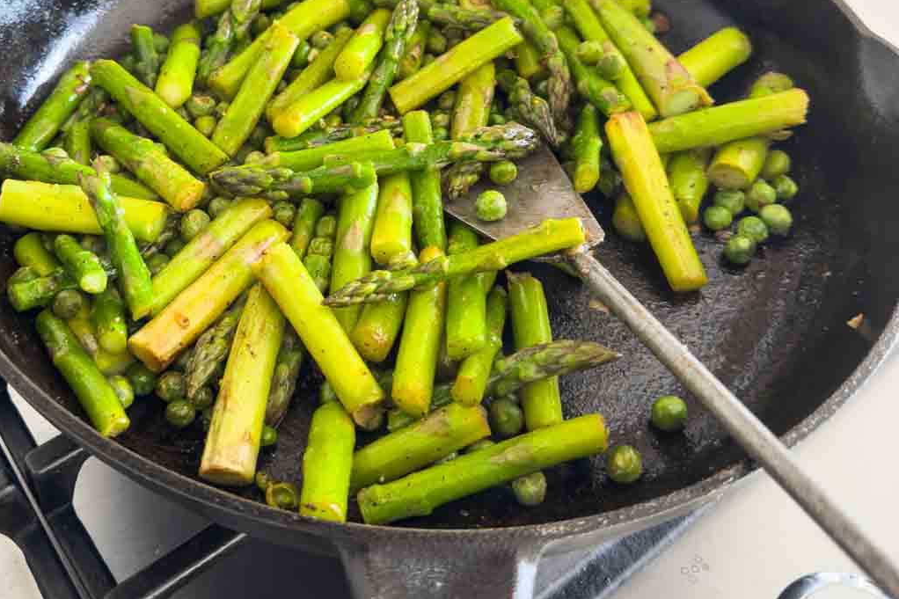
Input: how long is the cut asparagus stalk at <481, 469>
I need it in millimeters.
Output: I'd put the cut asparagus stalk at <481, 469> at 60 millimeters.
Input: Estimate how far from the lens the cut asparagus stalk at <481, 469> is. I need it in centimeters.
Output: Around 31.8 centimeters.
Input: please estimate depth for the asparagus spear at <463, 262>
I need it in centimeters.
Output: Close to 35.7 centimeters.
